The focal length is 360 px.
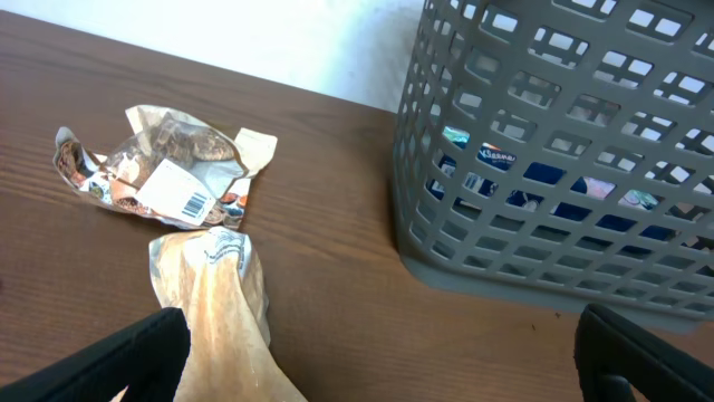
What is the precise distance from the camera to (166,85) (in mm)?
477

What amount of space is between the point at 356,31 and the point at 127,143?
0.376 m

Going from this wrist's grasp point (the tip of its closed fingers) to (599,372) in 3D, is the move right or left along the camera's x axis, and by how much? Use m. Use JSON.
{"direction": "right", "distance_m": 0.046}

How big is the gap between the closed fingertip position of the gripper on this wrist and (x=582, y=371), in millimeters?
51

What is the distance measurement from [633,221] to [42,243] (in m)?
0.417

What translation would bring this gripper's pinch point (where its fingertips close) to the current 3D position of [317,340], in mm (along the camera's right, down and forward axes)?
(-29, 64, 160)

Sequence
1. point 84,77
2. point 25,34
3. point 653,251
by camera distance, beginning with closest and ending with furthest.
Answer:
point 653,251, point 84,77, point 25,34

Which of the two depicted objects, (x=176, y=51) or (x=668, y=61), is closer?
(x=668, y=61)

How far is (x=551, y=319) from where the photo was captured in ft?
0.281

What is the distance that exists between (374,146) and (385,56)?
162mm

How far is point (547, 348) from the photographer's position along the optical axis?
8.8 centimetres

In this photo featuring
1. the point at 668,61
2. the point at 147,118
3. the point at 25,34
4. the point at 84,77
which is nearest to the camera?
the point at 668,61

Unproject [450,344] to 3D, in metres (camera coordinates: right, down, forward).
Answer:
(0.071, 0.111, 0.282)

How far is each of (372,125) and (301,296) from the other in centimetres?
33.9

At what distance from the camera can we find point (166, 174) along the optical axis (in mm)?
277

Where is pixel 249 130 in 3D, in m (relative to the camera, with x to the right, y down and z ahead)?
(-0.135, -0.088, 0.444)

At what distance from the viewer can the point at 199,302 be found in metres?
0.204

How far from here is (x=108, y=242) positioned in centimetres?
27.0

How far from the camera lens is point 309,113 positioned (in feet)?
1.730

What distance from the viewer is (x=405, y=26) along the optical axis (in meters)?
0.532

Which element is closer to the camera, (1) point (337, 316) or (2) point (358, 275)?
(1) point (337, 316)

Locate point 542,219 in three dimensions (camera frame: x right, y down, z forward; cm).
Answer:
(12.5, 1.2, 24.7)

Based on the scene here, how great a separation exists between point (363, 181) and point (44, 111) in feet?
1.121

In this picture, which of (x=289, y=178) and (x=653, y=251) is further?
(x=289, y=178)

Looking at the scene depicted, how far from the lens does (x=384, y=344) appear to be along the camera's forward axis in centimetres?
26.7

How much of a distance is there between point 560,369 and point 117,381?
0.095m

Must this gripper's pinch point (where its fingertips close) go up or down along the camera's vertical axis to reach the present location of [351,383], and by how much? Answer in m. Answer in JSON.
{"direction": "down", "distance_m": 0.086}
